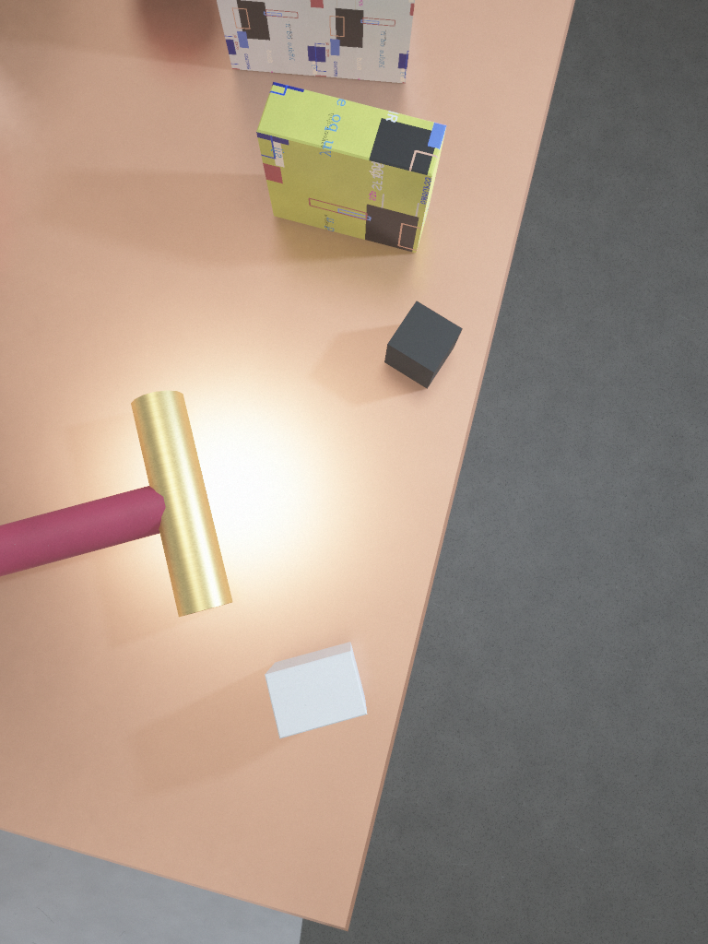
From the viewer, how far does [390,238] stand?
0.34m

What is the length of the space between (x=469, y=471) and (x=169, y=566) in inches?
38.84

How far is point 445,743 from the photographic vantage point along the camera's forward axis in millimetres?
1152

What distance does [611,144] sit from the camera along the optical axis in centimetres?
135.7

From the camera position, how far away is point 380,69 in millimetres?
361

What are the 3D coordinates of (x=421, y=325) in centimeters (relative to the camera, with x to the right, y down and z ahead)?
(3.4, -7.4, 31.7)

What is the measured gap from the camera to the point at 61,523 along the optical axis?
30.1 cm

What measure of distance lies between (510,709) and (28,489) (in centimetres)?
104.6

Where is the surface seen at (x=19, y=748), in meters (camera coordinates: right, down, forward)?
(-0.165, 0.136, 0.308)

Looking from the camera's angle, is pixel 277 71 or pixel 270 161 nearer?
pixel 270 161

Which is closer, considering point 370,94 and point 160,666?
point 160,666

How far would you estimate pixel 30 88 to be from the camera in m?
0.37

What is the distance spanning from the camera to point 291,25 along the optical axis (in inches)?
13.28

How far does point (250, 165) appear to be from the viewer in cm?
36.1

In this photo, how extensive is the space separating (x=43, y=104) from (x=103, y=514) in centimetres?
25.2

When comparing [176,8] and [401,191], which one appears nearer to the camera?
[401,191]

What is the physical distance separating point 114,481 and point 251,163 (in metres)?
0.20
